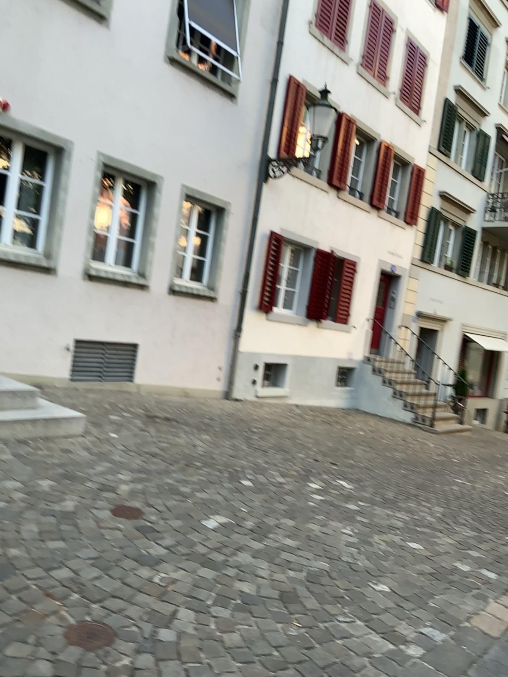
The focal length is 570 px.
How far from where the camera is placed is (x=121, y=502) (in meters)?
3.42

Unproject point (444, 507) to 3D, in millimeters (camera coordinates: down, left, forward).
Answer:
(1517, -1644, 4863)

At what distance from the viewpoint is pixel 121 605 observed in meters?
2.30

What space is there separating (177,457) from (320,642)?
8.40ft

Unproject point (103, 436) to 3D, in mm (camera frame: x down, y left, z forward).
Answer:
(897, 1277, 4828)

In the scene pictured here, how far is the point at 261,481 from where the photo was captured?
4555 mm

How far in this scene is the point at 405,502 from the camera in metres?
4.78

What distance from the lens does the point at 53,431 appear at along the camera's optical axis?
456 cm

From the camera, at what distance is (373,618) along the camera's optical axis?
104 inches

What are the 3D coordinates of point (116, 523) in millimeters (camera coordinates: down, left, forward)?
(1050, 745, 3088)

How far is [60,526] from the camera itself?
2.90 metres

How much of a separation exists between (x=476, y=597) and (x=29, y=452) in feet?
9.74

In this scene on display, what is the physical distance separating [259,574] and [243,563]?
0.39 feet

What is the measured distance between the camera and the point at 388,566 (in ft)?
10.8

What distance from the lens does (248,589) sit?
8.70 ft
